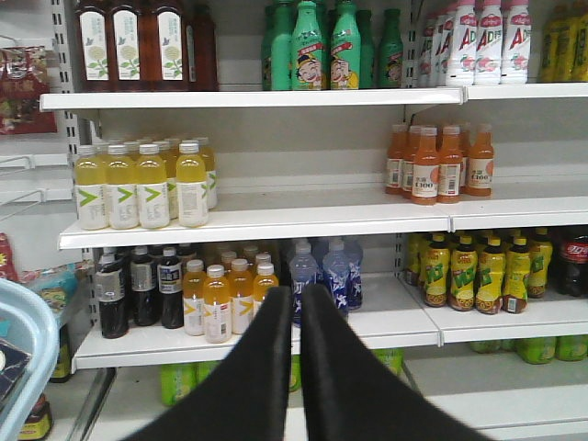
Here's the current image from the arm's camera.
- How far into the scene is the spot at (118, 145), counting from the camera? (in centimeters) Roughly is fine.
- 98cm
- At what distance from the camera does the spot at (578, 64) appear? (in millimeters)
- 1179mm
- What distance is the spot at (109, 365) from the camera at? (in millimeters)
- 1087mm
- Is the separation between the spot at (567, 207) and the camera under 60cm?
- No
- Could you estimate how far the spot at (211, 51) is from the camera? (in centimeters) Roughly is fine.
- 113cm
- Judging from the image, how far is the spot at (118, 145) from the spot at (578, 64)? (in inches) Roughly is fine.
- 45in
